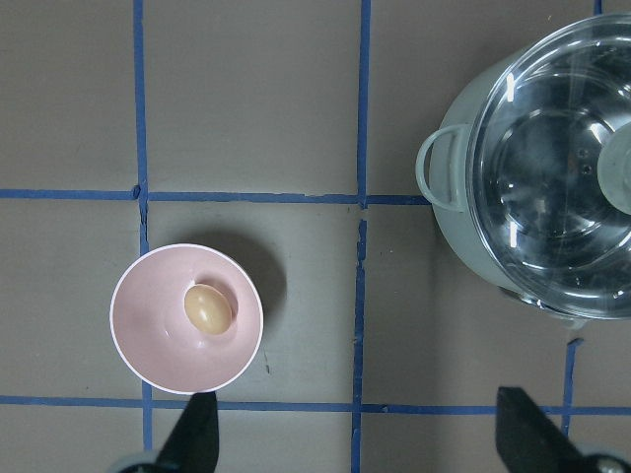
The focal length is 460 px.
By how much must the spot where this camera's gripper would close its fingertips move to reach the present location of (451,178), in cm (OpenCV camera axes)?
(9.8, -10.7, 21.9)

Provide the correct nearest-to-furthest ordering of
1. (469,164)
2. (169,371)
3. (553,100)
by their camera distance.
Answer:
1. (469,164)
2. (553,100)
3. (169,371)

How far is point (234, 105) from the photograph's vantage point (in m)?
0.49

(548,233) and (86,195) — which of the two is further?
(86,195)

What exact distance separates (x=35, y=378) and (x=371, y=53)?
523mm

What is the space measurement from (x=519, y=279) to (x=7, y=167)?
533 mm

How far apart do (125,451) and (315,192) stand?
14.71 inches

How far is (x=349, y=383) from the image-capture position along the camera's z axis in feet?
1.71

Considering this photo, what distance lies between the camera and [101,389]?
1.720 ft

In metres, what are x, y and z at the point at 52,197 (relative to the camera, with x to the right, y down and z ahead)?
(-0.292, -0.045, 0.503)

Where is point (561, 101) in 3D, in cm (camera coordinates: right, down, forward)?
(23.6, -13.2, 44.2)

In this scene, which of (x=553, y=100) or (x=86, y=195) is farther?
(x=86, y=195)

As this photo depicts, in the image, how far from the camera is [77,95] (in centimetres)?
49.1

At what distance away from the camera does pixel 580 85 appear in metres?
0.43

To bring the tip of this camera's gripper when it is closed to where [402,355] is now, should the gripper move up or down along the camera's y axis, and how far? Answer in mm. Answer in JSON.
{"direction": "down", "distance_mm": 75}

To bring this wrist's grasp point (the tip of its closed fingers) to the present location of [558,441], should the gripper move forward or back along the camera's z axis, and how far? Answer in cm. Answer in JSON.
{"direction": "back", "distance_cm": 4.7}

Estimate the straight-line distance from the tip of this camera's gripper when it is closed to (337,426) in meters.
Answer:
0.40

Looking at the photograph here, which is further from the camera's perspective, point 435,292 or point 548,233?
point 435,292

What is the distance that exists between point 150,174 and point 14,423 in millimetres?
333

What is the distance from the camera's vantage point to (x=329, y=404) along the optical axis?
1.718ft

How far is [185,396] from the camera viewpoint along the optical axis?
20.67 inches

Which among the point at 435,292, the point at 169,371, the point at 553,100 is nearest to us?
the point at 553,100

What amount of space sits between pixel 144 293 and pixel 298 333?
0.17 metres

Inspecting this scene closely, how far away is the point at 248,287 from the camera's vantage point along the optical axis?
484 millimetres

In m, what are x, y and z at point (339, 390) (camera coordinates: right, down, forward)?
(0.025, 0.174, 0.522)

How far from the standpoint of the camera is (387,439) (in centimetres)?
52.6

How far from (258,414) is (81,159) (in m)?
0.35
